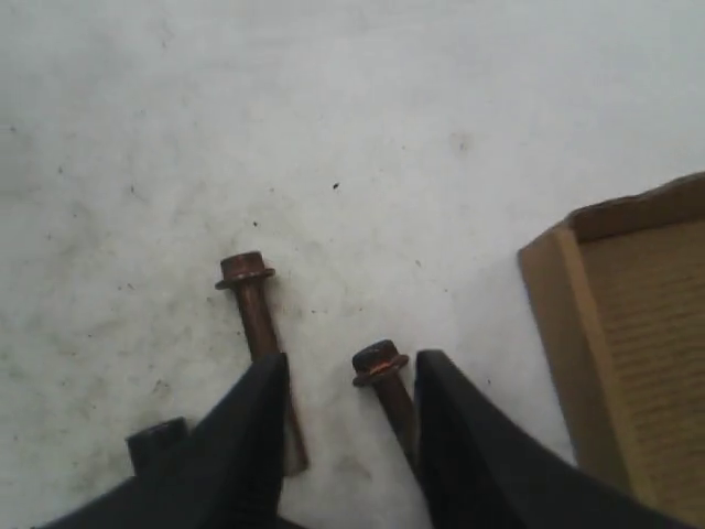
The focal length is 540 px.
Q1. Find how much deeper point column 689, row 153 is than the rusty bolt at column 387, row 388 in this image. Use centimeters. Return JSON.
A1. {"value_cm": 4.2}

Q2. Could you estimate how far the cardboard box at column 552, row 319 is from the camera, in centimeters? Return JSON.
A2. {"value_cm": 18.3}

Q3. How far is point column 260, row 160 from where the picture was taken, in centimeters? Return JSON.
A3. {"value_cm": 20.5}

